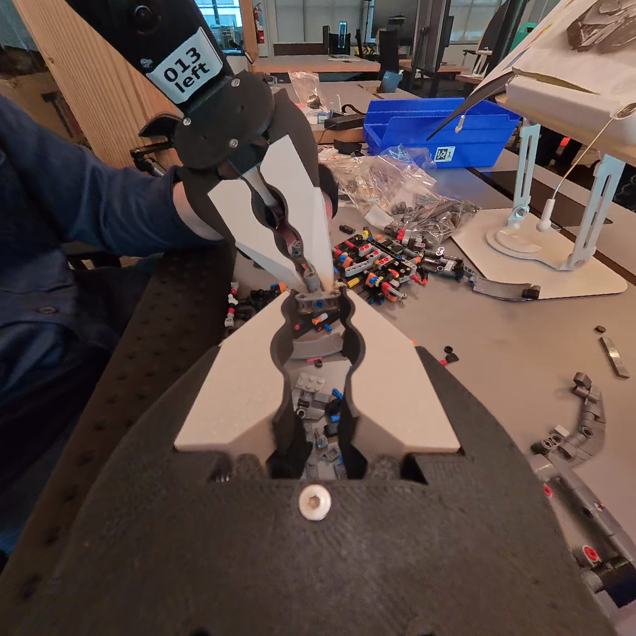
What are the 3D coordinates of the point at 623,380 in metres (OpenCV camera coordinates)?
(0.278, 0.057, 0.243)

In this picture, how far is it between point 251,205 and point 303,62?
2128mm

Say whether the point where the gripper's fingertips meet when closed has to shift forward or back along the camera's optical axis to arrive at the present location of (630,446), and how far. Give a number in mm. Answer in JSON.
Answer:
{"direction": "forward", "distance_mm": 52}

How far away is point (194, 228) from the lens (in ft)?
1.048

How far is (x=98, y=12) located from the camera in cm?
11.2

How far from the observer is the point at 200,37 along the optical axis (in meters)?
0.144

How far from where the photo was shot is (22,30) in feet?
7.005

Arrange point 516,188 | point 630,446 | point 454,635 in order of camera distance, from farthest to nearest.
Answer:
point 516,188 > point 630,446 > point 454,635

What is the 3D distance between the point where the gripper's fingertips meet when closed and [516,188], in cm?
43.3

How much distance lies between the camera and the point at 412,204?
0.434m

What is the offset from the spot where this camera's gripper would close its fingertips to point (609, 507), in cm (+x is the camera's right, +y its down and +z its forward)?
(19.4, 14.2, 2.5)

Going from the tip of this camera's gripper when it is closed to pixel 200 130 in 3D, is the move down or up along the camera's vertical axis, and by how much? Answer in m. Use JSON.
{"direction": "up", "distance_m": 0.106}

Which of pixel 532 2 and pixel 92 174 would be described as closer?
pixel 92 174

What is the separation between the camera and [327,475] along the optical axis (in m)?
0.193

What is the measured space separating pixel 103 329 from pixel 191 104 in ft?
0.884

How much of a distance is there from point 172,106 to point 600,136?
86.2 cm

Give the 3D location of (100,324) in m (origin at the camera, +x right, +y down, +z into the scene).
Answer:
(-0.259, 0.008, 0.318)

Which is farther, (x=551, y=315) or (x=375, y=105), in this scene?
(x=375, y=105)

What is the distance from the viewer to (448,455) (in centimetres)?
6.2

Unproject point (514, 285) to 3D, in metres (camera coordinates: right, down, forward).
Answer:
(0.234, -0.039, 0.319)

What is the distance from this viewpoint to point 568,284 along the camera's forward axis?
1.087ft

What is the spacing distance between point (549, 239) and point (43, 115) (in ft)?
10.689

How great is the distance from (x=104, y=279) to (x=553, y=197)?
81.5 centimetres

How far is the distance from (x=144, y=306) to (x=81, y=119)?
64.0 centimetres

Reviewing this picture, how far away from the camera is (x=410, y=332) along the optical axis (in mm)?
286

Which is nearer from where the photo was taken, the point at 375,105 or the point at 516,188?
the point at 516,188

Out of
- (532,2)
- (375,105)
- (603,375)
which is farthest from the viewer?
(532,2)
